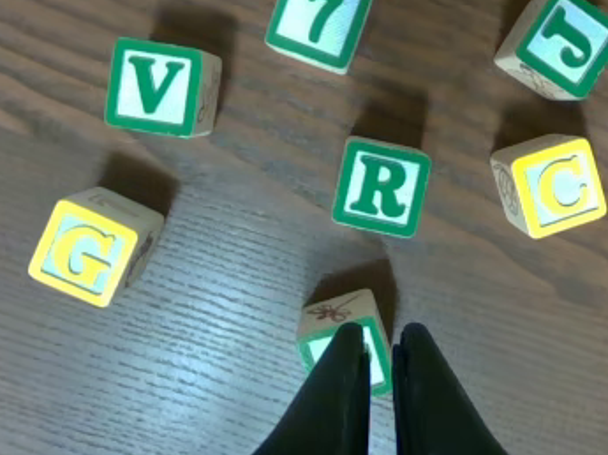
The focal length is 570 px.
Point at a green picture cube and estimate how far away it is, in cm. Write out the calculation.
Location: (163, 97)
Opposite edges: (109, 80), (217, 98)
Apparent span = √((217 − 109)² + (98 − 80)²) = 109 px
True span ≈ 3.6 cm
Depth = focal length × true span ÷ apparent span = 570 × 3.6 ÷ 109 = 18.8 cm
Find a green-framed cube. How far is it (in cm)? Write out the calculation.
Location: (319, 20)
Opposite edges: (276, 2), (361, 32)
Apparent span = √((361 − 276)² + (32 − 2)²) = 90 px
True span ≈ 3.0 cm
Depth = focal length × true span ÷ apparent span = 570 × 3.0 ÷ 90 = 19.0 cm
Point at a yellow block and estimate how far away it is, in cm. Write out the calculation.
Location: (554, 170)
Opposite edges: (548, 148), (570, 226)
Apparent span = √((570 − 548)² + (226 − 148)²) = 81 px
True span ≈ 2.9 cm
Depth = focal length × true span ÷ apparent span = 570 × 2.9 ÷ 81 = 20.4 cm
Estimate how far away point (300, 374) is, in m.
0.234
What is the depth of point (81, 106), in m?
0.221
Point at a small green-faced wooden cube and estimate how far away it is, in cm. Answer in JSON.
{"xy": [349, 309], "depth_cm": 21.5}
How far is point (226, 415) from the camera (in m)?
0.234
